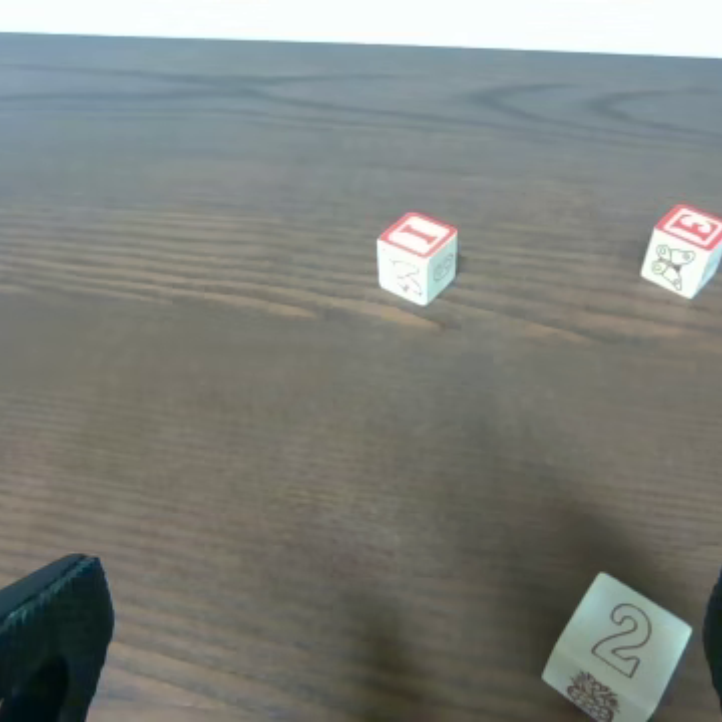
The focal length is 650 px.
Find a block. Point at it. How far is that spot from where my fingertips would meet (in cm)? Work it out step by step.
Where the fingertips would meet: pixel (396, 592), depth ≈ 9.5 cm
Block: pixel (418, 247), depth ≈ 31.4 cm
Ahead = object depth - fingertip depth = 31.4 - 9.5 = 21.9 cm
Right of the fingertips ≈ 0.8 cm
Down from the fingertips ≈ -8.9 cm
Straight-line distance = √(ahead² + right² + down²) = √(21.9² + 0.8² + (-8.9)²) = 23.7 cm
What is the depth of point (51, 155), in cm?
44.7
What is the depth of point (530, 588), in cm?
22.8
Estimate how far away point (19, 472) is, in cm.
26.7
